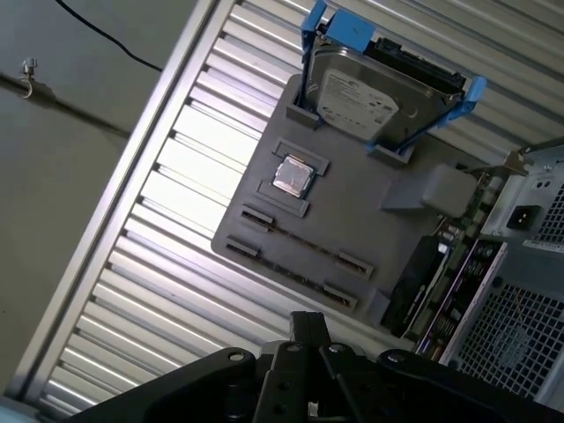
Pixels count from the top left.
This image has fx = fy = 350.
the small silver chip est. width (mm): 35
